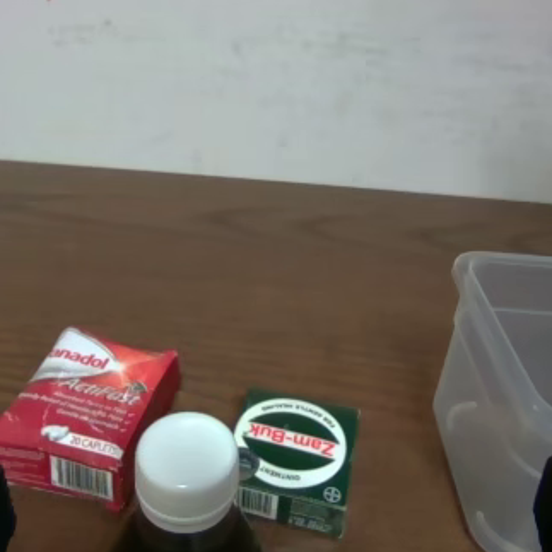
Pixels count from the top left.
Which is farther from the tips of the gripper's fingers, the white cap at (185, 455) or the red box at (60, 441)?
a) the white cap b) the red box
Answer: b) the red box
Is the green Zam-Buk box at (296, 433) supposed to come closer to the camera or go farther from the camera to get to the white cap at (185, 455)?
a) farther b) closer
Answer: b) closer
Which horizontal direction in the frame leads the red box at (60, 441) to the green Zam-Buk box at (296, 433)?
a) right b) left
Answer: a) right
